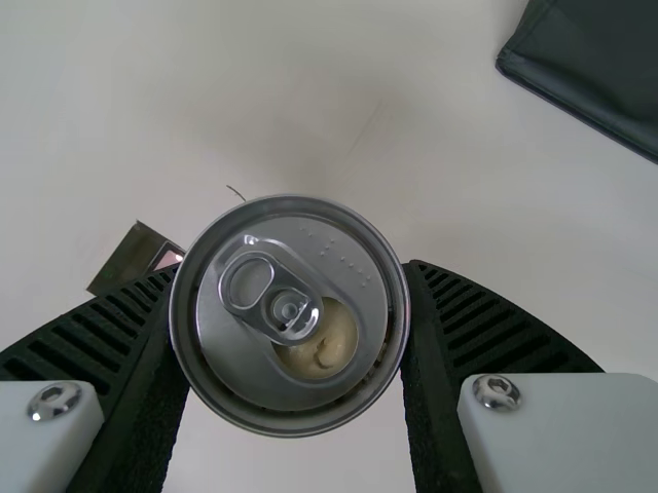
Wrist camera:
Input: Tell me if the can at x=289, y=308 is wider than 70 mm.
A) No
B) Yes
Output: A) No
